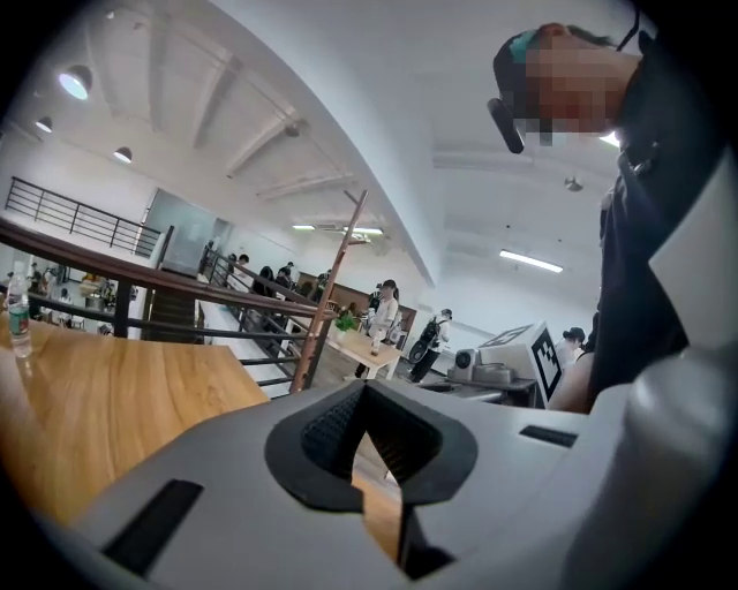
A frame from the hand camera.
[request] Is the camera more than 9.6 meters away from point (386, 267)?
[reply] no
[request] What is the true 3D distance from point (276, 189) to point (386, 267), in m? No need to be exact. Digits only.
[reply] 3.8
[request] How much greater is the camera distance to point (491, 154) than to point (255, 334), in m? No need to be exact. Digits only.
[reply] 0.7
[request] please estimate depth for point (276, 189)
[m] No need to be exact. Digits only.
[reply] 4.1
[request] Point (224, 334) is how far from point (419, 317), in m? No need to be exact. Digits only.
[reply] 4.1
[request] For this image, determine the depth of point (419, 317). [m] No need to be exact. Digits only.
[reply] 4.3
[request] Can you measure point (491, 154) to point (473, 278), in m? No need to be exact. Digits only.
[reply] 2.8
